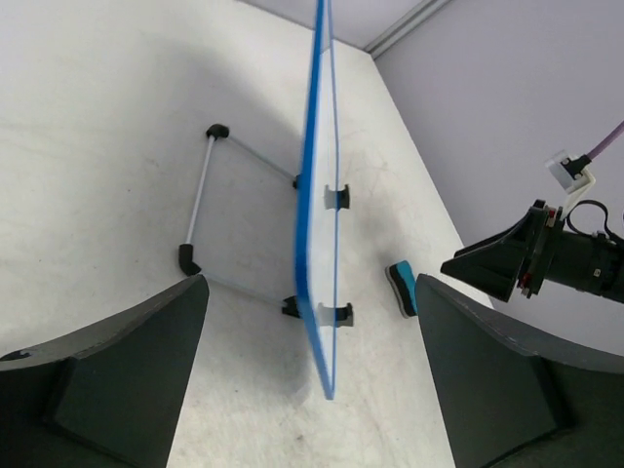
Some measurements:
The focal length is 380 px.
Depth of the spot at pixel [540, 327] from the viewer?
0.791 meters.
The spot at pixel [589, 50] nearer to the lens than the spot at pixel [417, 48]? Yes or no?
Yes.
depth from camera for the spot at pixel [19, 188]
0.220 meters.
What's the straight distance from the spot at pixel [19, 188] over to the spot at pixel [589, 50]?
0.836 meters.
